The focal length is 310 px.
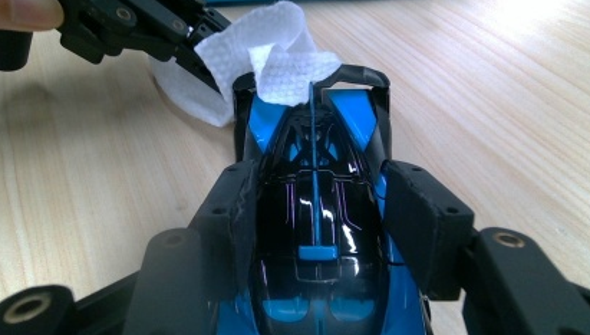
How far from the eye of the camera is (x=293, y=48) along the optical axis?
133 millimetres

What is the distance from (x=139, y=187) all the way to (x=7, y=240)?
59 mm

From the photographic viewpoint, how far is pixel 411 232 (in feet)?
0.255

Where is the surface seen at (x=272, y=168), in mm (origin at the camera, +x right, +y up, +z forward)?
(-7, 0, 100)

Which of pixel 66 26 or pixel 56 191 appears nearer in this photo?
pixel 66 26

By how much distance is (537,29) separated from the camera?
0.687 feet

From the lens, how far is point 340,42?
20.9 centimetres

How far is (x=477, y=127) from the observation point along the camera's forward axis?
16.4 cm

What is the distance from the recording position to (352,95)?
126 millimetres

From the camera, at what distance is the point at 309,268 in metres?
0.083

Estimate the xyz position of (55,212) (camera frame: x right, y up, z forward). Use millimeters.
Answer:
(-113, -21, 146)

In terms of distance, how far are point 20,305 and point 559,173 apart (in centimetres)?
19.6

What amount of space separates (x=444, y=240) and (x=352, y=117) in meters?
0.062

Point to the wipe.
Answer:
(274,45)

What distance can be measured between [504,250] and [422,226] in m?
0.017

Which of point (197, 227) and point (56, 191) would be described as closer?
point (197, 227)

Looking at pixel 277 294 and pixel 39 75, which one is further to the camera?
pixel 39 75

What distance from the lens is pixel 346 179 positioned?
9.4 cm
